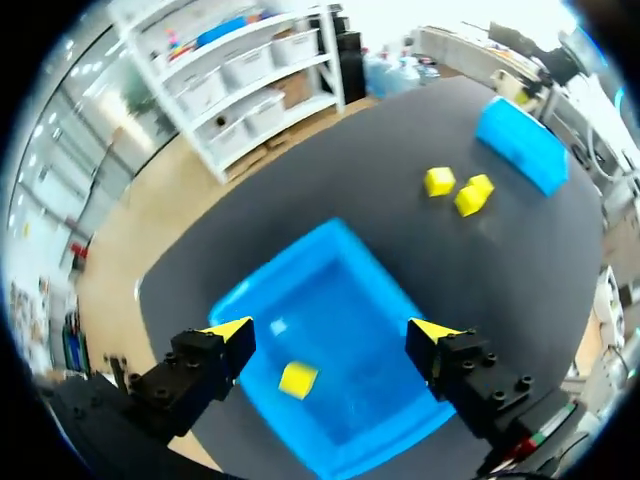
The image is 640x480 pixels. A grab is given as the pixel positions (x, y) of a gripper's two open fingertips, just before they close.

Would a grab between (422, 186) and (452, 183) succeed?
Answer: Yes

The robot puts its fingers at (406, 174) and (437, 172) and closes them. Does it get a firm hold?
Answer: No

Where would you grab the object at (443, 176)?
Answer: [[430, 167], [445, 205]]

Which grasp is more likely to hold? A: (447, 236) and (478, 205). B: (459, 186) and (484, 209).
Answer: B

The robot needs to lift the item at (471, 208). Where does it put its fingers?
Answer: [[459, 185], [486, 210]]

